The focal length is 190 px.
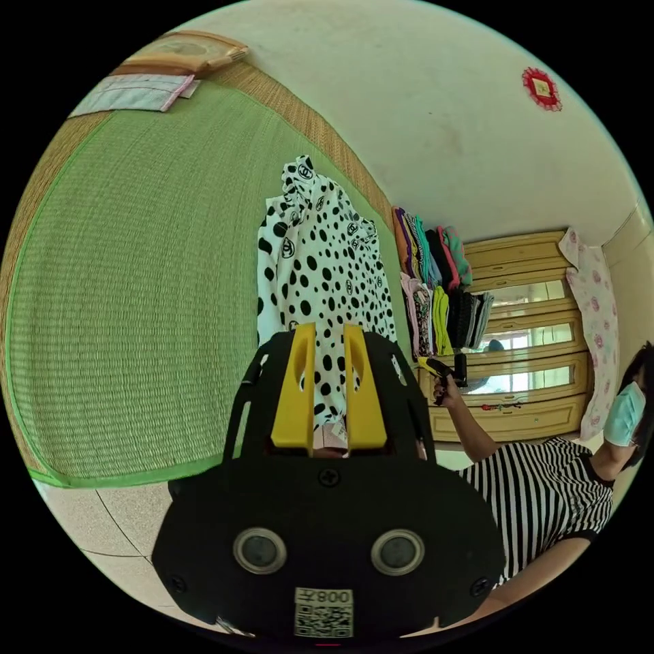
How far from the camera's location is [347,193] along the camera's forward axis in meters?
0.550

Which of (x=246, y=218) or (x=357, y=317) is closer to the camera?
(x=246, y=218)

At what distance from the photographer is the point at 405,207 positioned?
3.444ft

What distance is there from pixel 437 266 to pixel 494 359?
0.979m

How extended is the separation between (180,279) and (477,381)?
2000 mm

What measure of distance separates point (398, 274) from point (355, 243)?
470mm

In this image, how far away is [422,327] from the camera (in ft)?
2.992

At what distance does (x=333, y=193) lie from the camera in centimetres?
40.3

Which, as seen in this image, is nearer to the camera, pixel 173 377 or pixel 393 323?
pixel 173 377

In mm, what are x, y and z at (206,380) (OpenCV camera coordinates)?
(-147, 55, 197)

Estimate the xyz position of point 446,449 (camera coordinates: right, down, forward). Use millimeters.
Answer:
(1117, 1102, 1436)

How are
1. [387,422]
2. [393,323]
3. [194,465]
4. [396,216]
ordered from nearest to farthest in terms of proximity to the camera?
[387,422] → [194,465] → [393,323] → [396,216]

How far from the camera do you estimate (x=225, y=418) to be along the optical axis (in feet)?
0.684

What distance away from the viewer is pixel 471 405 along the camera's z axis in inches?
55.53

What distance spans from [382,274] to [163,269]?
2.097 feet

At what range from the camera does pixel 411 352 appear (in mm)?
940

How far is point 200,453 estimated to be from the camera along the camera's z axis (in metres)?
0.170

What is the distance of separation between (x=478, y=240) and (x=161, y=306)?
2.151 metres

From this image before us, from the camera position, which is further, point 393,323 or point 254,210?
point 393,323

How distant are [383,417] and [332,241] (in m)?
0.450

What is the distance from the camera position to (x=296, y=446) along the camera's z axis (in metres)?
0.062

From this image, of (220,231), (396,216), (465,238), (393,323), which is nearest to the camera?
(220,231)

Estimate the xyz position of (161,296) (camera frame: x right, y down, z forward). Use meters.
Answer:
(-0.188, -0.042, 0.164)
